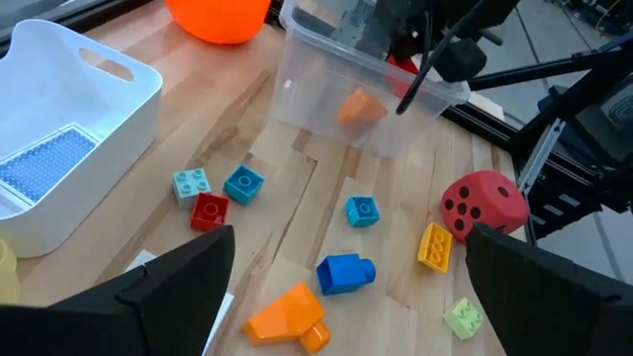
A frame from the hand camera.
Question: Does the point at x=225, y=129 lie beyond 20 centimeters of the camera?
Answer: yes

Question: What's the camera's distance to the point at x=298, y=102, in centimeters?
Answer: About 44.0 centimeters from the camera.

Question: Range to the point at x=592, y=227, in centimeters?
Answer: It's about 239.8 centimeters away.

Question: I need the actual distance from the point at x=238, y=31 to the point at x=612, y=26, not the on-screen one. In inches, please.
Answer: Best guess: 247.4 inches.

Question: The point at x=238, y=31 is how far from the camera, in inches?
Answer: Depth: 19.7 inches.

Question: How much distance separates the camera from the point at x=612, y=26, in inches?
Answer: Depth: 180.0 inches.

